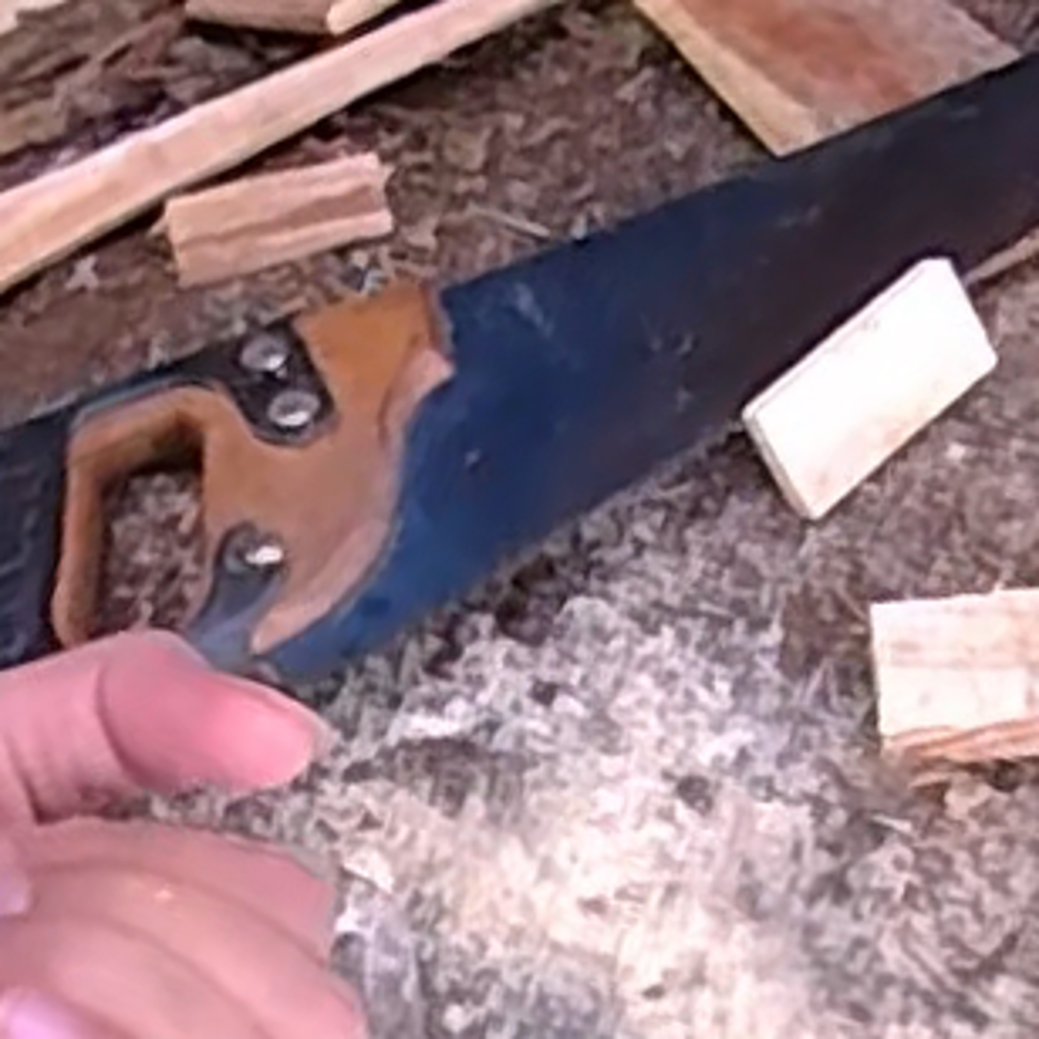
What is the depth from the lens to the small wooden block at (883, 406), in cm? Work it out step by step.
Opposite edges: (769, 474), (970, 298)
Actual size parallel to the image plane ≈ 7.3 cm
Size in pixels = √((970 - 769)² + (474 - 298)²) = 267 px
Focal length ≈ 2040 px
Depth = focal length × actual size / size in pixels = 2040 × 7.3 / 267 = 55.8 cm
